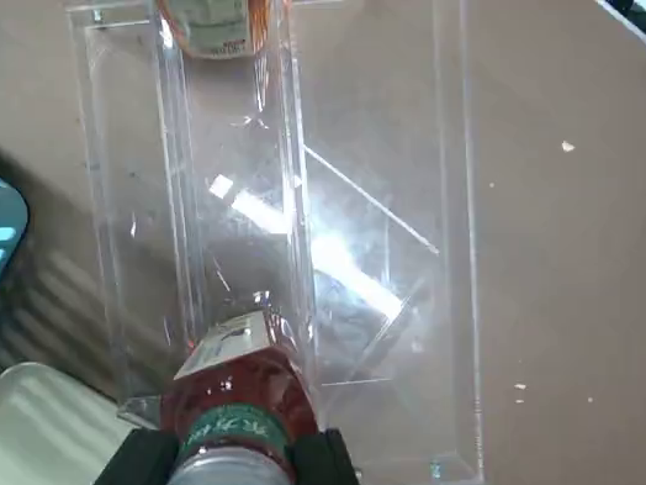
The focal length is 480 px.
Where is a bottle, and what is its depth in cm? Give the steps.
Location: (215, 30)
Opposite edges: (170, 29), (266, 29)
Span in the image = 266 - 170 = 96 px
Physical span ≈ 5.6 cm
Depth = focal length · physical span / span in the image = 480 · 5.6 / 96 = 28.0 cm
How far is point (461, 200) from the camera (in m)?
0.382
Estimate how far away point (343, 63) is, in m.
0.370
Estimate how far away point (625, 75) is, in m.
0.371
